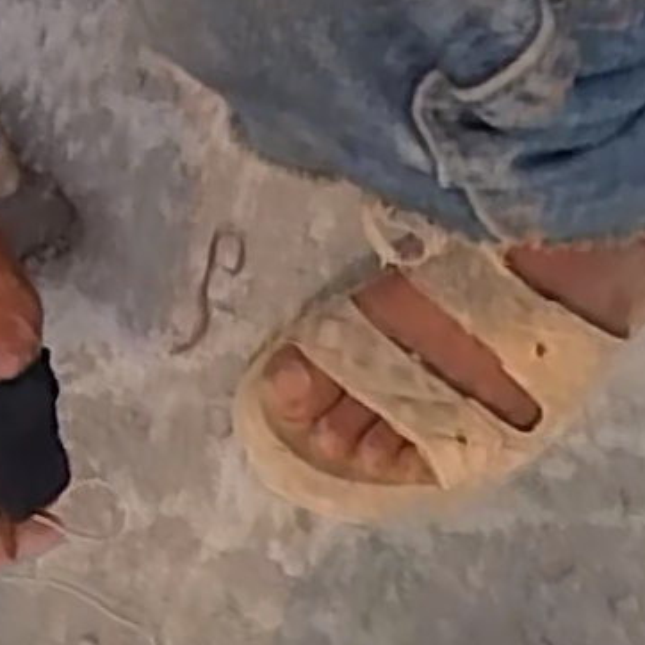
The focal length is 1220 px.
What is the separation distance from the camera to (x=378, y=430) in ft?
1.73

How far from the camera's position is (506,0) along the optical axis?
202mm

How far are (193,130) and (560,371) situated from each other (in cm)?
23.1

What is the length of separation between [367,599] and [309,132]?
1.026 feet

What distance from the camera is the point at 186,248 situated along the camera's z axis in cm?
60.2

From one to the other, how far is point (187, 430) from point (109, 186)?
0.14 meters

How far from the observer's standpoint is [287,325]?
1.918 feet

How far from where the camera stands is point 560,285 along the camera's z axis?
20.56 inches

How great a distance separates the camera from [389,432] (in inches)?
20.74

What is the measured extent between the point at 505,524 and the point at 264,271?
6.46 inches

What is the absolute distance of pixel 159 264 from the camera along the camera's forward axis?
1.960 ft

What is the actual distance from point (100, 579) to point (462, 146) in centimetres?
34.3

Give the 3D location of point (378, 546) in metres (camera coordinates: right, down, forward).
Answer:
(0.024, 0.098, 0.540)

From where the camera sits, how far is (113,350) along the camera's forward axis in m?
0.57

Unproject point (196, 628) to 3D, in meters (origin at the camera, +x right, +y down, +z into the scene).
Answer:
(-0.054, 0.130, 0.520)

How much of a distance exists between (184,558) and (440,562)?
11.1 centimetres

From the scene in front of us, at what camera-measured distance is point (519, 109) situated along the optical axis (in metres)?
0.22

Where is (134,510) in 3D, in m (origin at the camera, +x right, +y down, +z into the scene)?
(-0.084, 0.084, 0.541)
